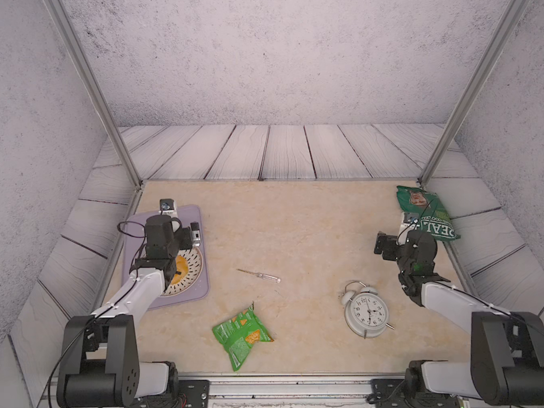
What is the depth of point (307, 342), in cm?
83.6
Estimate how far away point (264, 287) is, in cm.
94.1
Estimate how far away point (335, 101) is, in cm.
101.0
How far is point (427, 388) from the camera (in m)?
0.63
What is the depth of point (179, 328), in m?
0.86
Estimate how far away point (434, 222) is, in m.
1.04
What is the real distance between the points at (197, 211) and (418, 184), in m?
0.90
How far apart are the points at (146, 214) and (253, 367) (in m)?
0.67
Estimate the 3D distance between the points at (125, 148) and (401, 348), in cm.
112.0
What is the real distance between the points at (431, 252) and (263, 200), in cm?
64.3
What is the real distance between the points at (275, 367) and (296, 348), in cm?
7.5
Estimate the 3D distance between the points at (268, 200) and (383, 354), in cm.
63.6
